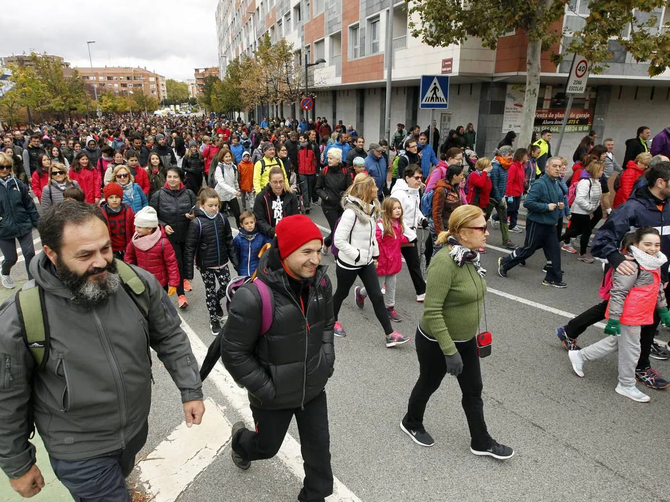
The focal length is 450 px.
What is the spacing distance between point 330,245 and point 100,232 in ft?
12.3

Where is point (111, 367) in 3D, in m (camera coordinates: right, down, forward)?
(-1.00, 0.53, 2.03)

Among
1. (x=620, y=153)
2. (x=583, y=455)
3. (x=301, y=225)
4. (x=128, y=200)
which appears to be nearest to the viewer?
(x=301, y=225)

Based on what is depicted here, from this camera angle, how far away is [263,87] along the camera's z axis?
28.7 meters

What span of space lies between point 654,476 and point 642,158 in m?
6.28

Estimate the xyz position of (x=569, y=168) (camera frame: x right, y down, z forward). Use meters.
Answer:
(9.12, -3.21, 17.54)

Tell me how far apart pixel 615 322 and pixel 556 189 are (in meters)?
3.10

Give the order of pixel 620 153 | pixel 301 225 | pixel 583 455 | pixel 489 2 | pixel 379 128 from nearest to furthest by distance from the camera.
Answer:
pixel 301 225
pixel 583 455
pixel 489 2
pixel 620 153
pixel 379 128

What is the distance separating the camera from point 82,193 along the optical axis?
18.1ft

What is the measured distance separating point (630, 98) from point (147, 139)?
19.0 m

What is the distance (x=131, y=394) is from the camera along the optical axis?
7.02ft

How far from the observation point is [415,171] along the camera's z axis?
5933 millimetres

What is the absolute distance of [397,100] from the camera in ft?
77.5

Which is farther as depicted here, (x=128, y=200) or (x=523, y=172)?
(x=523, y=172)

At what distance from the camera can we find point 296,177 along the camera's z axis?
39.1 ft

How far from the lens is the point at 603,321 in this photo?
5542mm

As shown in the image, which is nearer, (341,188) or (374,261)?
(374,261)

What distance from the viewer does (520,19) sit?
10693mm

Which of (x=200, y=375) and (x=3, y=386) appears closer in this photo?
(x=3, y=386)

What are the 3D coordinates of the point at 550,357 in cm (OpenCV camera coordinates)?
(227, 113, 474)

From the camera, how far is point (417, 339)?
3.33 meters

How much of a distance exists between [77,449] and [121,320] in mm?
596

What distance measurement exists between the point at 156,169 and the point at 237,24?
6643 centimetres
